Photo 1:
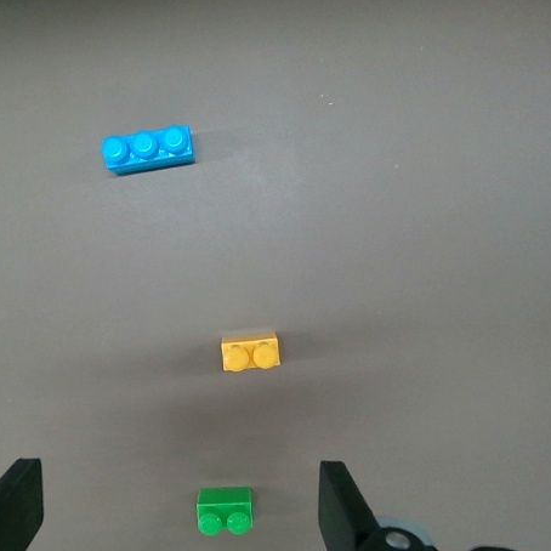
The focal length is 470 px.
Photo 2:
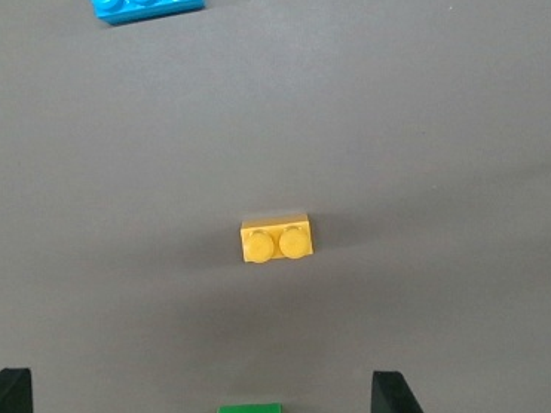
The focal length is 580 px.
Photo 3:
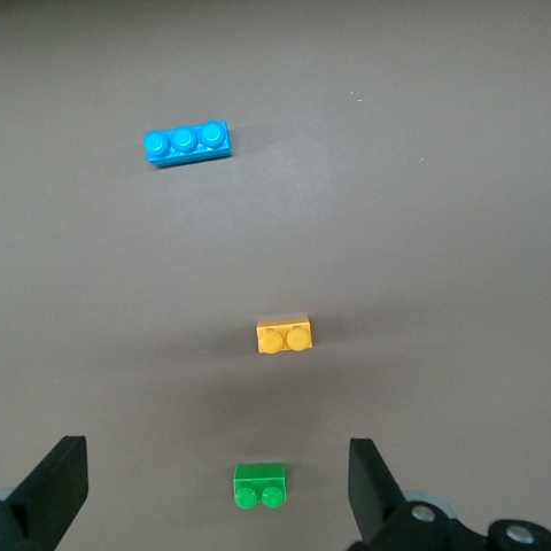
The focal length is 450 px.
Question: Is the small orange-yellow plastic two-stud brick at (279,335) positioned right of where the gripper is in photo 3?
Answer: yes

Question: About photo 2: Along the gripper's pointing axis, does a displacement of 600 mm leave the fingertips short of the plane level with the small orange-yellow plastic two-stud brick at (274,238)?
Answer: no

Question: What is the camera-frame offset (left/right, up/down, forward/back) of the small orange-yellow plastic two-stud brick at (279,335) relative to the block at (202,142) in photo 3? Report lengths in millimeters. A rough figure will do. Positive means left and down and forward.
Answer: [-87, 217, 8]

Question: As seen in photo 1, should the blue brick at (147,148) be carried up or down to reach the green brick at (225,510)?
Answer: down

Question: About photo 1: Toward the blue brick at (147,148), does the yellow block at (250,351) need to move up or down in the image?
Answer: up

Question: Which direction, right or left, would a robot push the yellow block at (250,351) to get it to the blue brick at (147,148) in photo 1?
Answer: left

